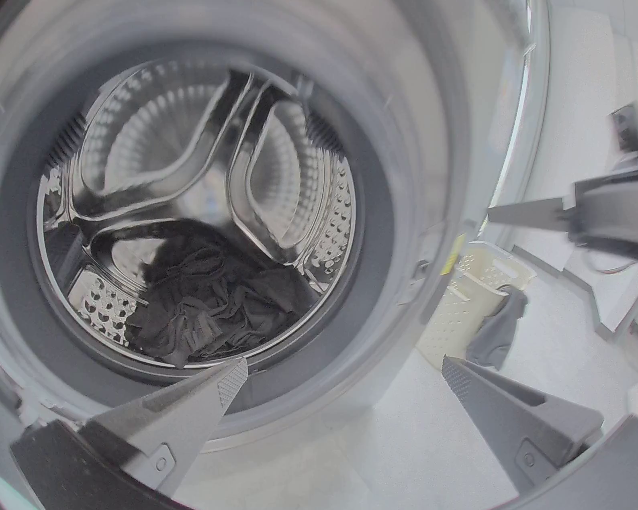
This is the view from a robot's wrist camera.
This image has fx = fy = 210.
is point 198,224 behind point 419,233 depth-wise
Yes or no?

Yes

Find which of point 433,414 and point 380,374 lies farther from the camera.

point 433,414

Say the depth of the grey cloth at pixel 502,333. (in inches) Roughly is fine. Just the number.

14

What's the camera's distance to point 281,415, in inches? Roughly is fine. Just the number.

9

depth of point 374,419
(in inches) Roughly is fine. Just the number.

17

